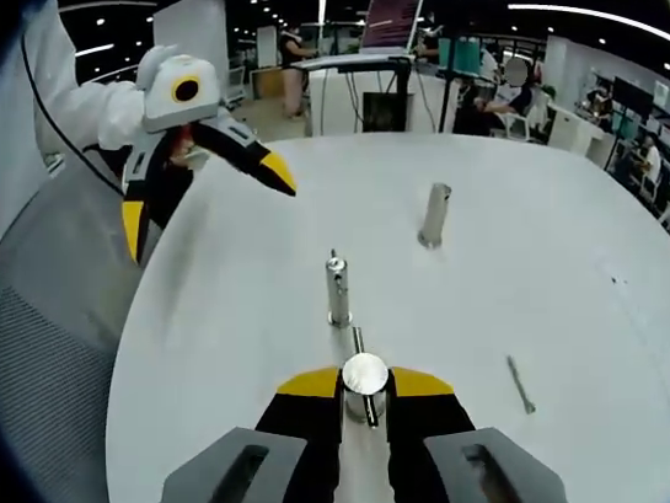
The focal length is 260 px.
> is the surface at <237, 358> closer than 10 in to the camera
Yes
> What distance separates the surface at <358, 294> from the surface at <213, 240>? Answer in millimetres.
Somewhere around 183 mm.
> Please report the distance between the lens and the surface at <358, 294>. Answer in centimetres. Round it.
22 cm, roughly.
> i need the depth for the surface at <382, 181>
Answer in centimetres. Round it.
Its depth is about 36 cm.
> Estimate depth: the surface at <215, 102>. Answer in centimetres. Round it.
It's 21 cm away.
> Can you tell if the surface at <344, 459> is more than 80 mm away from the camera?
Yes
